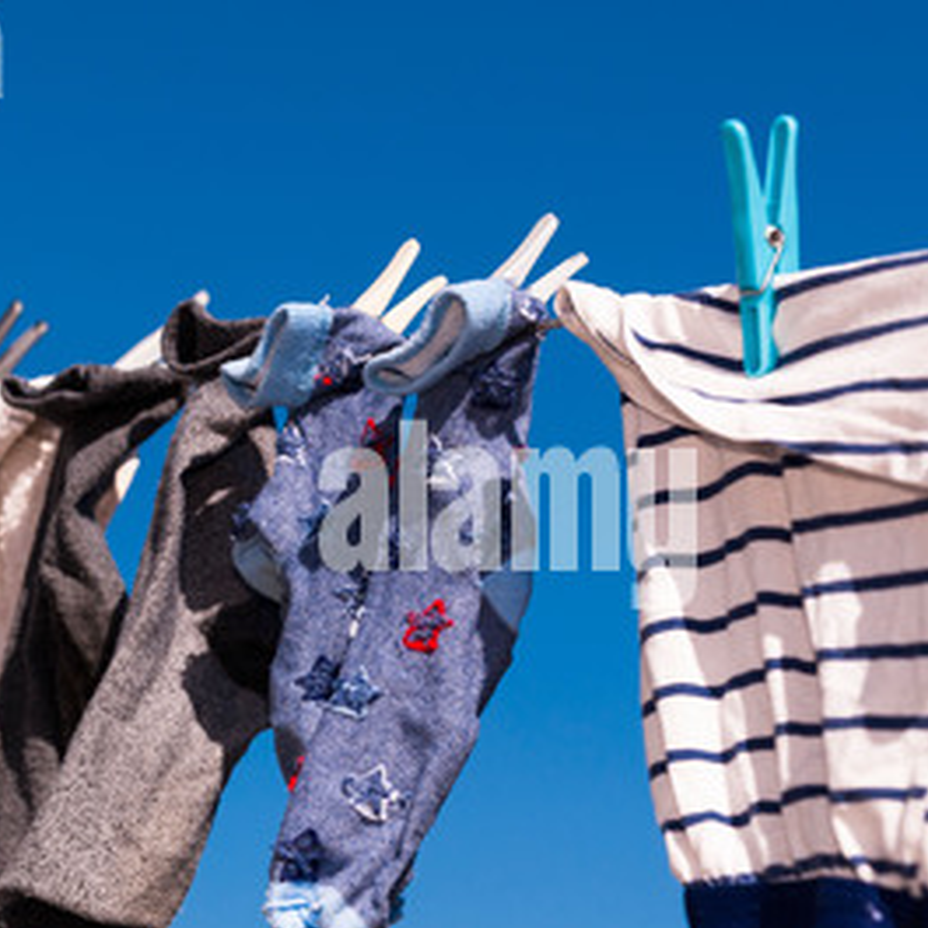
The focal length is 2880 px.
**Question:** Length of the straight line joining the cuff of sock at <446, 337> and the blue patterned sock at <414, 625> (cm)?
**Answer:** 8.6

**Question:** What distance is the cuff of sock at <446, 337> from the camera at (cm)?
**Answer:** 85.4

